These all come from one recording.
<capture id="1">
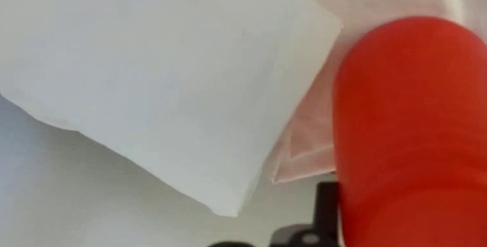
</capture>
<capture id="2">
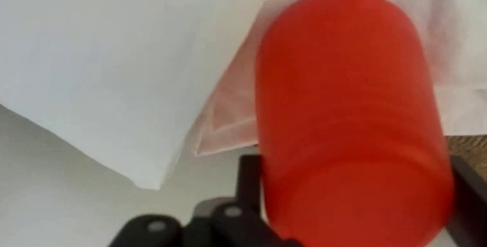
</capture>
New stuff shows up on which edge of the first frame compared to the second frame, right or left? Left
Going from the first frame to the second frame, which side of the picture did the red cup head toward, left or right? Left
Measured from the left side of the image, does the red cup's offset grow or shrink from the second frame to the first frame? Grow
